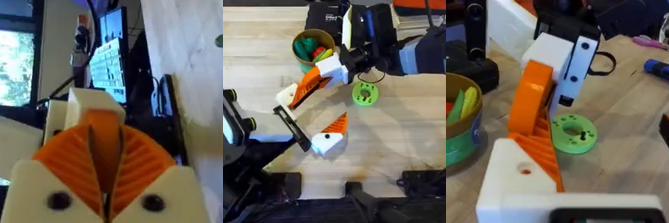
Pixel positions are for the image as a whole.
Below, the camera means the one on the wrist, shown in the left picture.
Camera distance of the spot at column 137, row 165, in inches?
5.6
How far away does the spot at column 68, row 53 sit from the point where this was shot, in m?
2.761
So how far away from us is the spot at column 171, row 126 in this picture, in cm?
46.3
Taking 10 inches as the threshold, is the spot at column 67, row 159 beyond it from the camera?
No.
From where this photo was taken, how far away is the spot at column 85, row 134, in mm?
160
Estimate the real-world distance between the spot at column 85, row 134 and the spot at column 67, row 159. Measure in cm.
2.3
